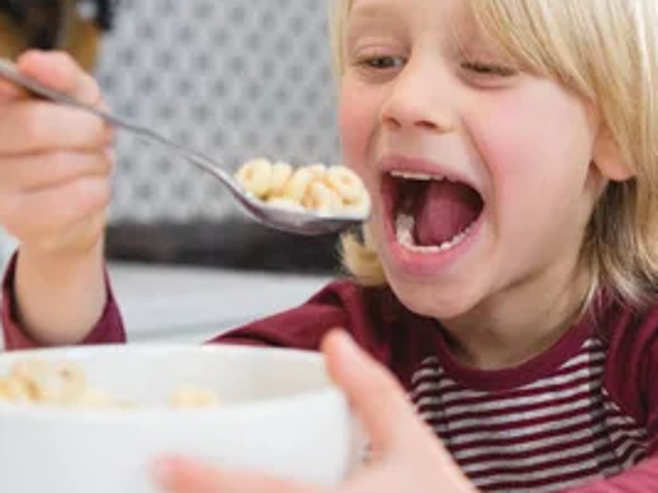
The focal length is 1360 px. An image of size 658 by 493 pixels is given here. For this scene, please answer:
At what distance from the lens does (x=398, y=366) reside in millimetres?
1033

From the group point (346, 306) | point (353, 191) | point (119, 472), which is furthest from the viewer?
point (346, 306)

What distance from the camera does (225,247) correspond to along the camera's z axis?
2046 millimetres

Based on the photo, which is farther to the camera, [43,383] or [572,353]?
[572,353]

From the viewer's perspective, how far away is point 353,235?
1.26 meters

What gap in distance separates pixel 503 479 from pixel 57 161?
0.42 meters

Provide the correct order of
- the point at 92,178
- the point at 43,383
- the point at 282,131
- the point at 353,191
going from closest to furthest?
1. the point at 43,383
2. the point at 92,178
3. the point at 353,191
4. the point at 282,131

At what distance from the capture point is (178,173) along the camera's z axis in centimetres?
233

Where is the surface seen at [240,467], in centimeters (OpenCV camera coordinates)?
(-3, 6, 41)

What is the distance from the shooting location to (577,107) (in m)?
0.92

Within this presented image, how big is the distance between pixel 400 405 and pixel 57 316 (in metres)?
0.46

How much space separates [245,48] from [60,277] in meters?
1.64

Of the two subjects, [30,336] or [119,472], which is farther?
[30,336]

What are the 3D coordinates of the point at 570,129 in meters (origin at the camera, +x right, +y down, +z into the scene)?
(0.16, -0.08, 0.91)

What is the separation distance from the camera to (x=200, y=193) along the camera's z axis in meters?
2.36

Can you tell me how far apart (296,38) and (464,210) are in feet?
5.25

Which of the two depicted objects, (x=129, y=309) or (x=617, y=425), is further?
(x=129, y=309)

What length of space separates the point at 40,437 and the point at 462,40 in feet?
1.76

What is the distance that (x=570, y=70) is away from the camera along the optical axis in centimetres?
89

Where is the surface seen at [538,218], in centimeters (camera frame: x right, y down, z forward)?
(14, -2, 91)

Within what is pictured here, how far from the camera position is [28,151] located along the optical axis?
0.67 metres

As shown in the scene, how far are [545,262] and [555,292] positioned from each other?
3 centimetres

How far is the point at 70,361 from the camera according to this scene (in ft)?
1.71
